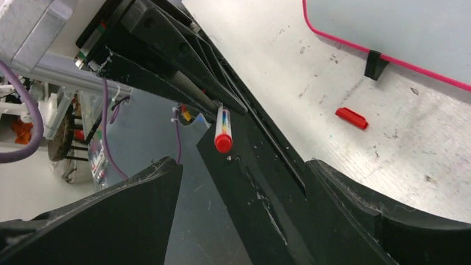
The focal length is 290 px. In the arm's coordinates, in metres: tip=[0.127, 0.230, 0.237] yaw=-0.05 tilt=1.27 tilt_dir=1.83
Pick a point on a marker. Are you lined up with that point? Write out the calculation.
Marker: at (223, 136)
Going straight down, the gripper lands at: (390, 184)
Error right in the picture: about -0.019 m
Error up in the picture: about 0.018 m
Picture right, in the arm's axes = (cos(yaw), sin(yaw)) = (cos(-0.05), sin(-0.05)) = (0.999, -0.050)
Picture up, in the arm's axes = (-sin(yaw), cos(yaw)) = (0.050, 0.999)
Move = error right * picture right + error up * picture up = -0.019 * (0.999, -0.050) + 0.018 * (0.050, 0.999) = (-0.018, 0.019) m
Goal = tip + move = (0.127, 0.230) + (-0.018, 0.019) = (0.109, 0.249) m
Length of the move = sqrt((-0.018)^2 + 0.019^2) = 0.026 m
Lined up (within 0.02 m)? 0.026 >= 0.02, so no
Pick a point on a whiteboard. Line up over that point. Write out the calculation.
Whiteboard: at (441, 19)
Going straight down, the gripper lands at: (390, 184)
Error right in the picture: about 0.081 m
Error up in the picture: about 0.133 m
Picture right, in the arm's axes = (cos(yaw), sin(yaw)) = (cos(-0.05), sin(-0.05)) = (0.999, -0.050)
Picture up, in the arm's axes = (-sin(yaw), cos(yaw)) = (0.050, 0.999)
Move = error right * picture right + error up * picture up = 0.081 * (0.999, -0.050) + 0.133 * (0.050, 0.999) = (0.088, 0.129) m
Goal = tip + move = (0.127, 0.230) + (0.088, 0.129) = (0.215, 0.359) m
Length of the move = sqrt(0.088^2 + 0.129^2) = 0.156 m
Already lined up (within 0.02 m)? 0.156 >= 0.02, so no
